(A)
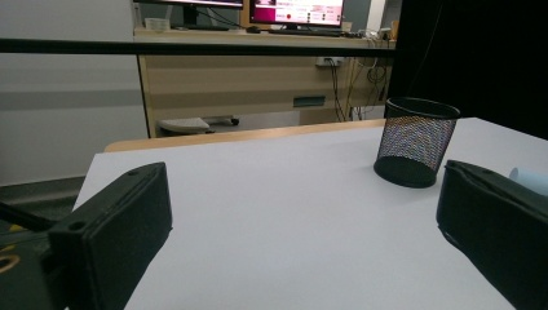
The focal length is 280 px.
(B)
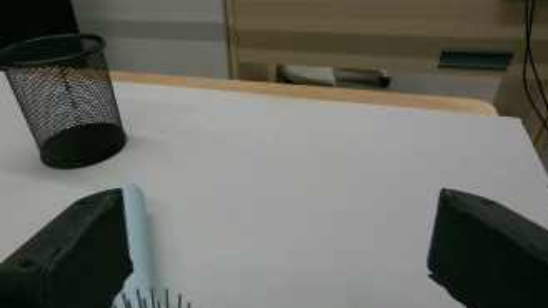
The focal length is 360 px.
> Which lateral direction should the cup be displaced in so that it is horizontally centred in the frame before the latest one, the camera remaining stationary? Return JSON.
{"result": "left"}
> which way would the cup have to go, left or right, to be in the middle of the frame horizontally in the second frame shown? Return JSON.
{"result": "right"}
